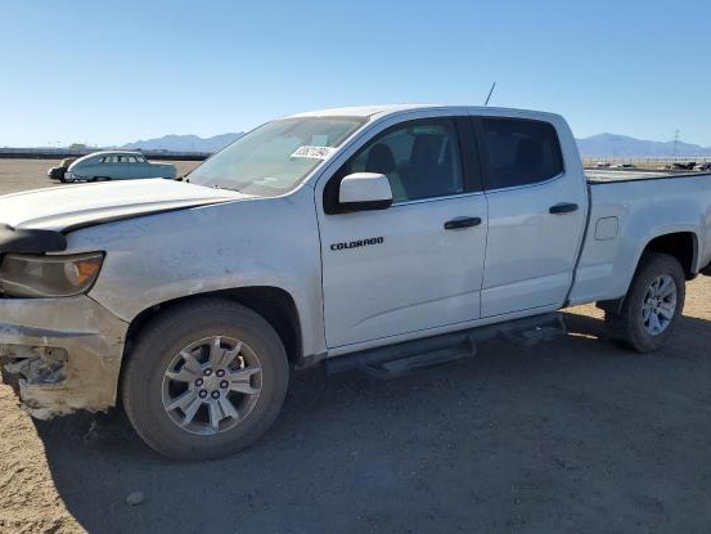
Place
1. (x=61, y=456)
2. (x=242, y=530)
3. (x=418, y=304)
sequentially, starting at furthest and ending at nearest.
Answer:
(x=418, y=304) → (x=61, y=456) → (x=242, y=530)

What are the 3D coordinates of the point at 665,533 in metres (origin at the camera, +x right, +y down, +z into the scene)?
(1.41, 1.21, 2.88)

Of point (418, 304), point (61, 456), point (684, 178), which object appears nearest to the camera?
point (61, 456)

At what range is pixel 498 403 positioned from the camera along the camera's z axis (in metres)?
4.26

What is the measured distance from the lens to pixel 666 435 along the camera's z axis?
386cm

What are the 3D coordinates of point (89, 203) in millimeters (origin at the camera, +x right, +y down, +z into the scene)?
(-1418, -336, 3361)

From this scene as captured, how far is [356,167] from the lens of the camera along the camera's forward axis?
12.3 feet

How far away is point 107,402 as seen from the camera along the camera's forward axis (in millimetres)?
3110

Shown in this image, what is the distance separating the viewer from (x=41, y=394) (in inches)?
120

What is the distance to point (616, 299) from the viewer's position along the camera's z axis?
5221 mm

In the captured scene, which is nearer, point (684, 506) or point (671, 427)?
point (684, 506)

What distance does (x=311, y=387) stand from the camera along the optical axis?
4.43 meters

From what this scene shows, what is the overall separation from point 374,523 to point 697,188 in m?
4.22

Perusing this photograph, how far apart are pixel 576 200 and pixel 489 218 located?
0.90 m

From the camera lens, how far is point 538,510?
3.03 meters

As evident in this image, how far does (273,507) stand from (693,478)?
2.22m

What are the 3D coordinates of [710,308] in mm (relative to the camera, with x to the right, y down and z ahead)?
(3892, 452, 7007)

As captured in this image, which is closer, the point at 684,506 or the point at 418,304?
the point at 684,506

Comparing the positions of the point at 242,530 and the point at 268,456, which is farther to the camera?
the point at 268,456

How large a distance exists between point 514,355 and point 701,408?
4.59 ft

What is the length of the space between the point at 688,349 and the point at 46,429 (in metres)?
5.09

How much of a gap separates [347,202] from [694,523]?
2309mm

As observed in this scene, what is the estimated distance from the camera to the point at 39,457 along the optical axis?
3.33 m
